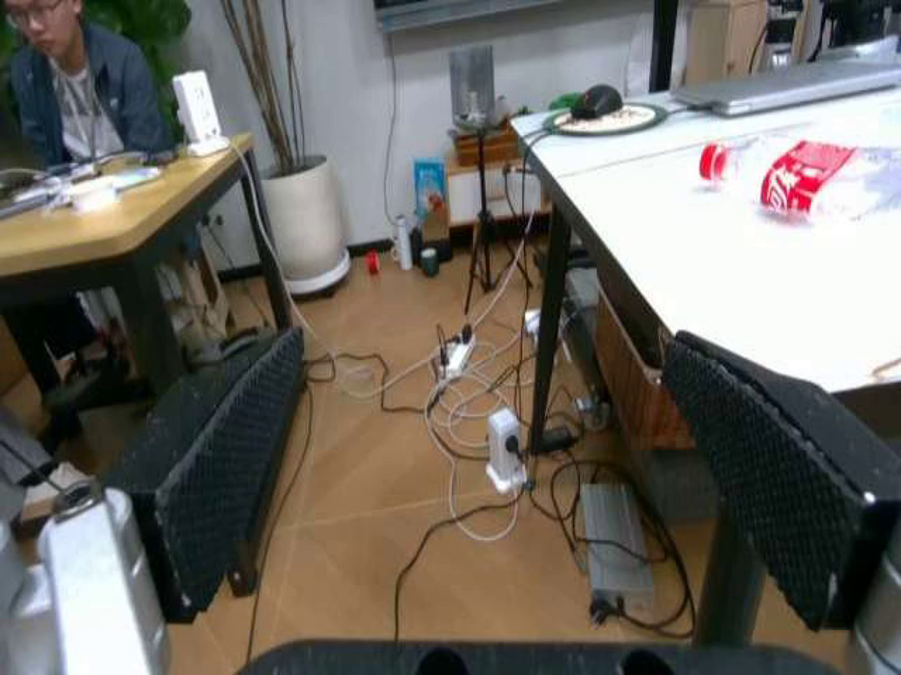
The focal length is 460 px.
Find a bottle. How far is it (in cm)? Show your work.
Pixel: (814, 182)
Endpoints: (795, 215), (804, 141)
Span in pixels = √((804 − 795)² + (215 − 141)²) = 75 px
Actual span ≈ 6.6 cm
Distance = focal length × actual span / span in pixels = 460 × 6.6 / 75 = 40.5 cm
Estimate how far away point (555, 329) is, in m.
1.066
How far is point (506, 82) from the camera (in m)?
2.501
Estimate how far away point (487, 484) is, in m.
1.348
